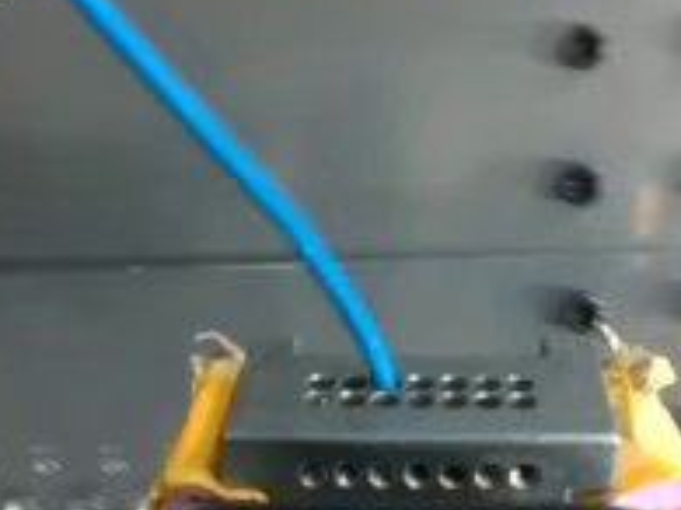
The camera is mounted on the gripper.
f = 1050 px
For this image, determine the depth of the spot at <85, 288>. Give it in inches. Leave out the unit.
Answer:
12.0
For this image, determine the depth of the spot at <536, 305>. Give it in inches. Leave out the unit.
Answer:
10.6
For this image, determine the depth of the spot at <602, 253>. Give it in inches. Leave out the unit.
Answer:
10.3
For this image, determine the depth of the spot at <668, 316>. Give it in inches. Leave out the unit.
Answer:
10.3
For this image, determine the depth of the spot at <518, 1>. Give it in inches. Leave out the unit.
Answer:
10.1
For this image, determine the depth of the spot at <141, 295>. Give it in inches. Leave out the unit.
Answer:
11.8
